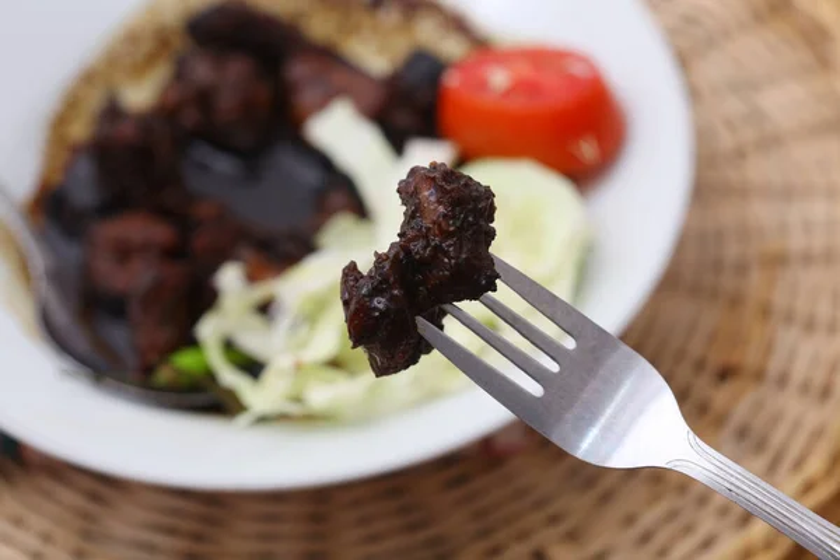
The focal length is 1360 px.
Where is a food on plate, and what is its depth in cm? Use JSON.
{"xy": [420, 266], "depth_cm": 24.2}
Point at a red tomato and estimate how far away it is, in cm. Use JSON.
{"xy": [531, 108], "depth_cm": 38.7}
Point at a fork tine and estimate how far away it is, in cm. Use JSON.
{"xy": [483, 374], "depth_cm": 25.1}
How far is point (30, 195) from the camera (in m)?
0.404
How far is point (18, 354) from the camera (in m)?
0.344
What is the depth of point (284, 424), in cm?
33.4
